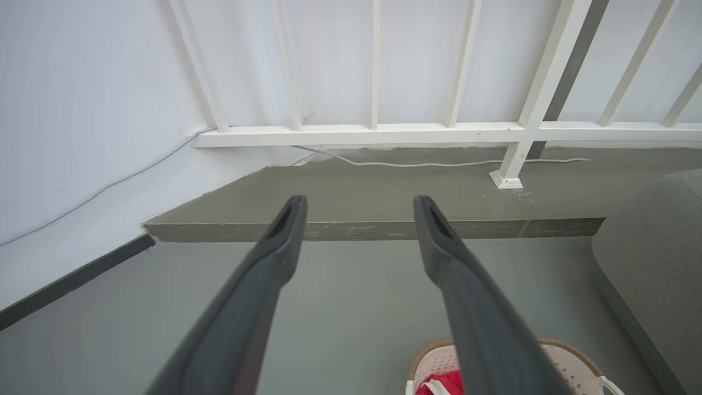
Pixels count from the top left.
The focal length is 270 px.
Of the point at (448, 182) and the point at (377, 334), the more remote from the camera is the point at (448, 182).
The camera sees the point at (578, 220) at a depth of 679mm.
The camera depth at the point at (394, 148) is 959mm.
